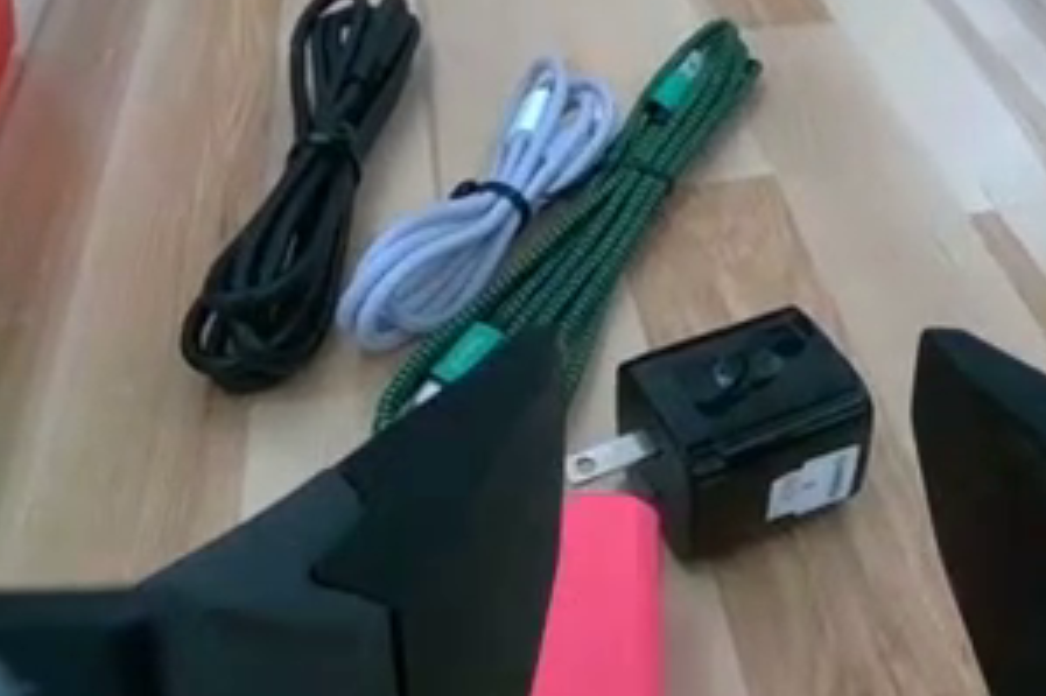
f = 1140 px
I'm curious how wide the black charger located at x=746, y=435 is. 0.045 m
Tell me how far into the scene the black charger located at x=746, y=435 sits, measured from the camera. 0.202 m
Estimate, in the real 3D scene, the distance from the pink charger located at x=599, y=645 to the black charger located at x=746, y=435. 0.049 m
